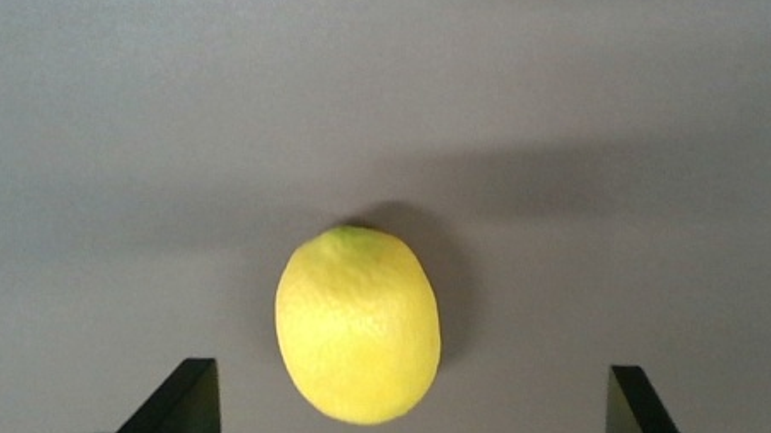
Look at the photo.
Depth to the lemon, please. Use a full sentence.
The z-distance from the camera to the lemon is 235 mm.
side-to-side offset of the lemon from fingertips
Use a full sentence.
Taken left-right from the claw, the lemon is located 25 mm left.
